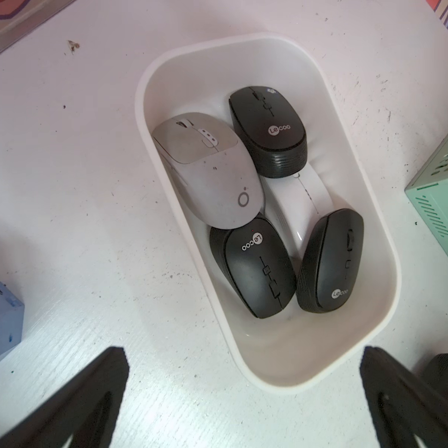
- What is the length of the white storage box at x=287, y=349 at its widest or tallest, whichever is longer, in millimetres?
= 251
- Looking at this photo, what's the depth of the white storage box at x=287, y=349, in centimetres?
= 22
